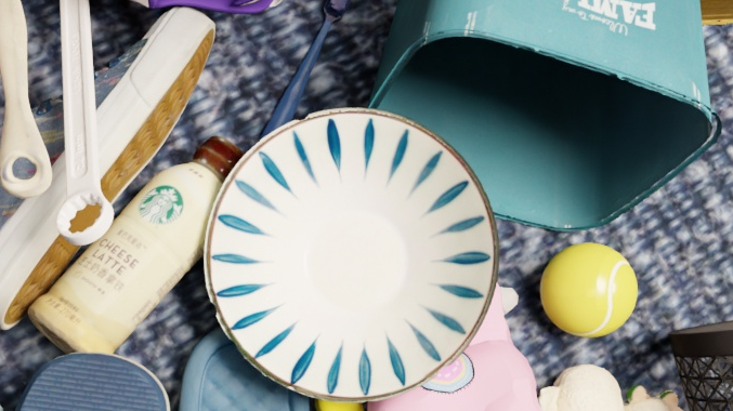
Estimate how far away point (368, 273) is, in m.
0.59
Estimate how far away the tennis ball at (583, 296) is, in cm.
68.3
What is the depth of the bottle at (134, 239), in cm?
61.5
